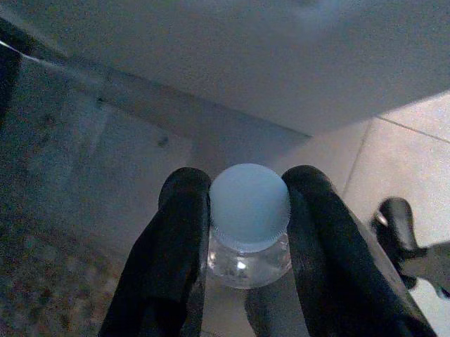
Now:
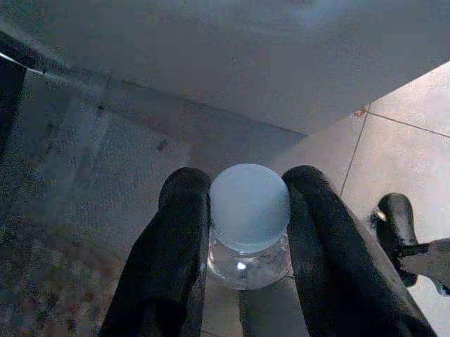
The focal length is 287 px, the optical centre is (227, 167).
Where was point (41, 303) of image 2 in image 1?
[34, 299]
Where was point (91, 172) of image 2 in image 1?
[89, 166]
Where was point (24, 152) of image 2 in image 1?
[19, 144]
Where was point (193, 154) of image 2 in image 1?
[194, 152]
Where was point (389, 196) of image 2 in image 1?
[391, 200]
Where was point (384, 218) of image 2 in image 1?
[384, 221]
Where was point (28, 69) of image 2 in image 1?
[23, 56]
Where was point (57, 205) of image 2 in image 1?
[52, 199]
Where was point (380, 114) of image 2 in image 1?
[385, 118]
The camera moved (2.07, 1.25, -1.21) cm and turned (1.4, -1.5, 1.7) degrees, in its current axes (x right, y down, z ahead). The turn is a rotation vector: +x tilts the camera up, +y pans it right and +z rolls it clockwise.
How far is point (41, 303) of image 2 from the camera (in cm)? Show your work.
In image 1: (34, 299)
Lens distortion: small
Without the rotation = (34, 299) rotated by (-1.4, 1.5, -1.7) degrees = (47, 311)
Parallax in y = 311 - 303 = 8 px, too small to triangulate
Depth ≈ 65.8 cm
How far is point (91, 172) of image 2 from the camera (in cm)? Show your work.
In image 1: (89, 166)
Lens distortion: small
Without the rotation = (89, 166) rotated by (-1.4, 1.5, -1.7) degrees = (98, 177)
Parallax in x = 98 - 91 = 7 px, too small to triangulate
Depth ≈ 65.9 cm
